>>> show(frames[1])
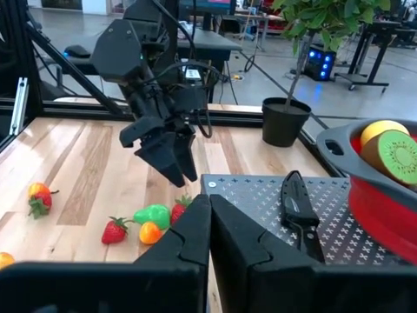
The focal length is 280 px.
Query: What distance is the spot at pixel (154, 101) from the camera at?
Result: 410 millimetres.
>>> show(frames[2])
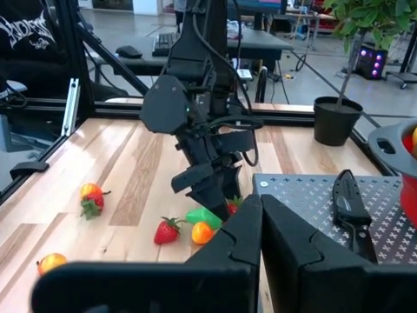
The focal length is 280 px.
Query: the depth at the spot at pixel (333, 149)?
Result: 687 millimetres.
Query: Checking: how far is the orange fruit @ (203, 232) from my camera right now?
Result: 414 millimetres.
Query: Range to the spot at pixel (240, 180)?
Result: 567 millimetres.
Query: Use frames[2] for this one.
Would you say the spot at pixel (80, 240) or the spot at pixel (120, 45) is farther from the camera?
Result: The spot at pixel (120, 45).
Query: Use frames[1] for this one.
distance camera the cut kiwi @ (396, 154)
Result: 251 millimetres.
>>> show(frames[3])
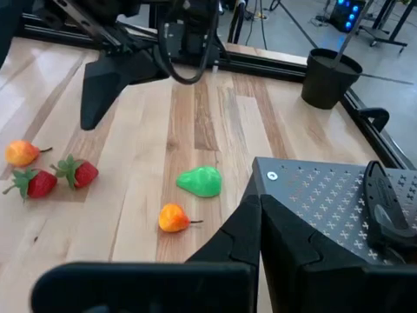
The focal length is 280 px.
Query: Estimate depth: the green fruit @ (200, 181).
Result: 378 millimetres.
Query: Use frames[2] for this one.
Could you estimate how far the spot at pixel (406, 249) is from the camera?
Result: 242 millimetres.
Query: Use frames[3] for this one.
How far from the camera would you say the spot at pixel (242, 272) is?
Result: 35 millimetres.
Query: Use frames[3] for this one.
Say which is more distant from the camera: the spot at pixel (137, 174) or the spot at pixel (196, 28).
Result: The spot at pixel (196, 28).
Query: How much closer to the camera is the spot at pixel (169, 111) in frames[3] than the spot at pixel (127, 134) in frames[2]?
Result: 215 millimetres.
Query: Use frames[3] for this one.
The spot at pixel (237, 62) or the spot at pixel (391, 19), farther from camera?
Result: The spot at pixel (391, 19).
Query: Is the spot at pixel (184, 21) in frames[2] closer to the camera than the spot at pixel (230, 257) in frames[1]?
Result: No.
